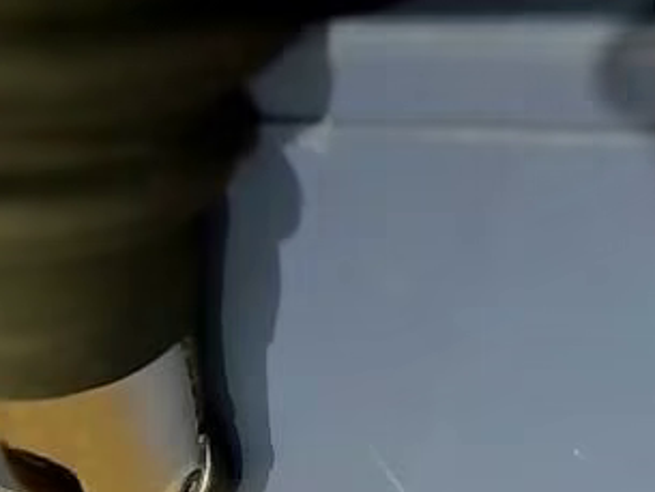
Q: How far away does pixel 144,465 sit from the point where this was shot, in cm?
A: 10.5
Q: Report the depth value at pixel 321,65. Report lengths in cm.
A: 8.2
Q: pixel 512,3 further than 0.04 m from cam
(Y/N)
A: Y
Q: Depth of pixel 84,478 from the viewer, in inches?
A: 4.2
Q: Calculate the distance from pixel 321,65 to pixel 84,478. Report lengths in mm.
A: 73
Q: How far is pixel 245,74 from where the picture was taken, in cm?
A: 7.8
